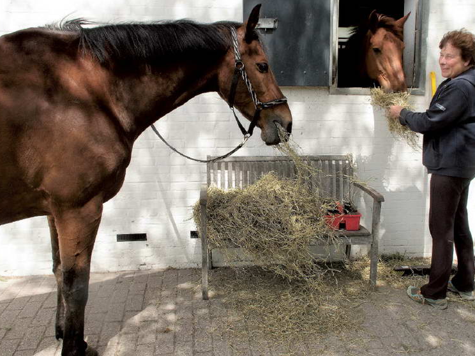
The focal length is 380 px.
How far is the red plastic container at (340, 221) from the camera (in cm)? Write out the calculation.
Edges: (325, 220), (360, 218)
True size ≈ 32.0 cm
Size in the image = √((360 − 325)² + (220 − 218)²) = 35 px
Distance from the camera = focal length × true size ÷ size in the image = 380 × 32.0 ÷ 35 = 347.4 cm
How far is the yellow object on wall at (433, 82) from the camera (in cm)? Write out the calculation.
Edges: (431, 71), (433, 95)
True size ≈ 25.4 cm
Size in the image = √((433 − 431)² + (95 − 71)²) = 24 px
Distance from the camera = focal length × true size ÷ size in the image = 380 × 25.4 ÷ 24 = 402.2 cm
